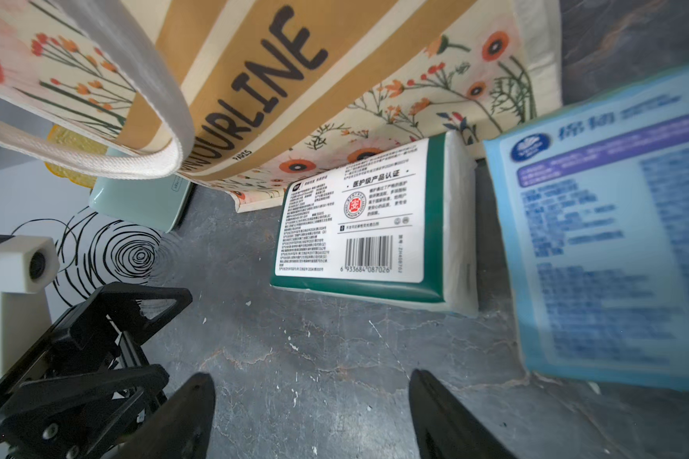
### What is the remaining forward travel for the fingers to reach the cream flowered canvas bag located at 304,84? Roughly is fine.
10 centimetres.

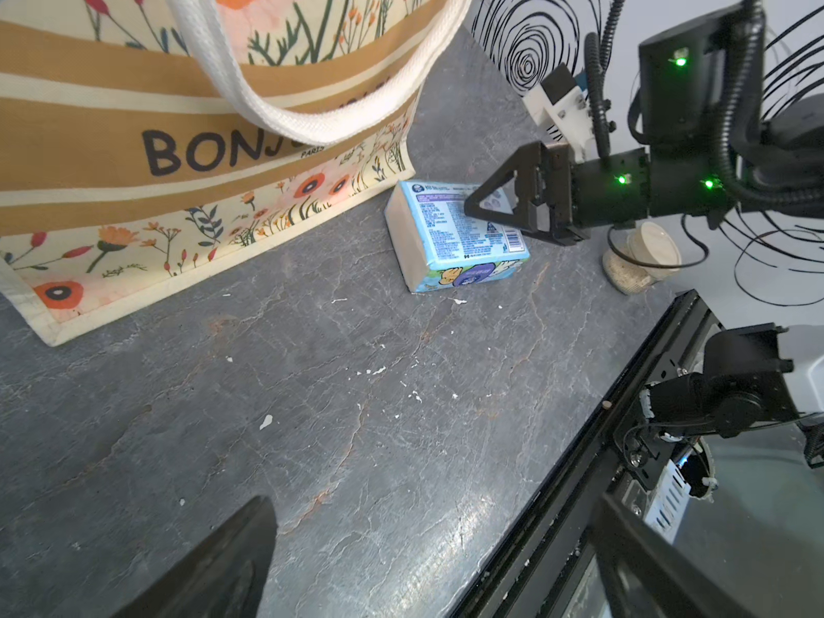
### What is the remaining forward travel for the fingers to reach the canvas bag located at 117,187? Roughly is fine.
12 centimetres.

